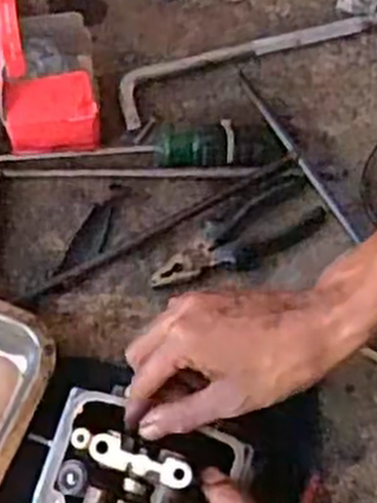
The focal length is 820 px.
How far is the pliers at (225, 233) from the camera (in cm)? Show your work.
Edge pixels: (149, 280), (305, 183)
Real size across the view: about 15.1 cm
Size in the image = sqrt((305 - 149)^2 + (280 - 183)^2) = 184 px
Depth = focal length * real size / size in the image = 820 * 15.1 / 184 = 67.3 cm
